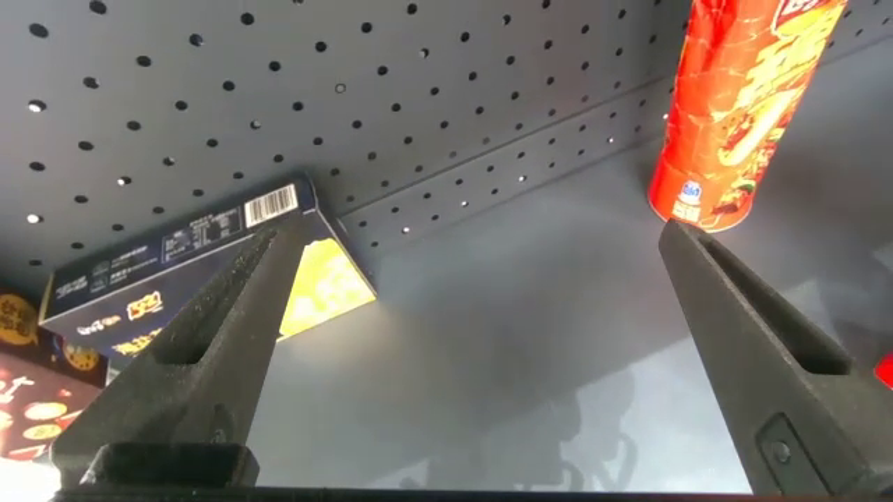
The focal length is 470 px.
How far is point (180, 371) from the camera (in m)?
0.07
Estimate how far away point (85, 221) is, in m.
0.25
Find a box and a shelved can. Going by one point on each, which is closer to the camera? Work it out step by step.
Box: pixel (116, 294), depth ≈ 24.5 cm
Shelved can: pixel (755, 39), depth ≈ 20.1 cm
Depths: 20.1 < 24.5
Closer to the camera: shelved can
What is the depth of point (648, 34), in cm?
29.7
